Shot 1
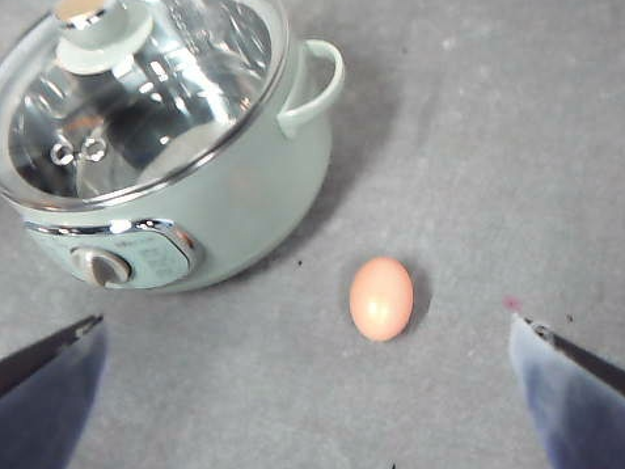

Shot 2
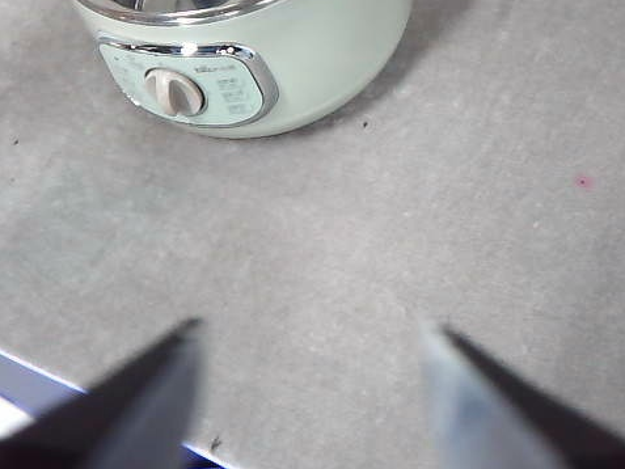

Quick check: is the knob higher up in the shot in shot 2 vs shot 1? Yes.
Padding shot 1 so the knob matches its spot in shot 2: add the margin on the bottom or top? Bottom.
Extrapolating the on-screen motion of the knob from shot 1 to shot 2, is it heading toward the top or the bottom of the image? The top.
